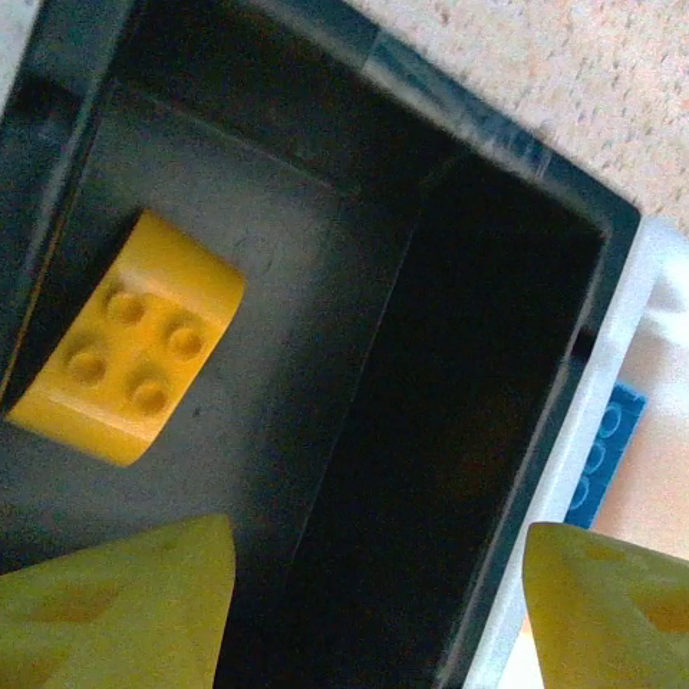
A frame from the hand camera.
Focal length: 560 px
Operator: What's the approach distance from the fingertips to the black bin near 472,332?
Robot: 6.9 cm
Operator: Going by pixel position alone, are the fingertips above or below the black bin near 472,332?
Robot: below
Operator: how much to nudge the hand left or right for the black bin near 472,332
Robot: right: 2.5 cm
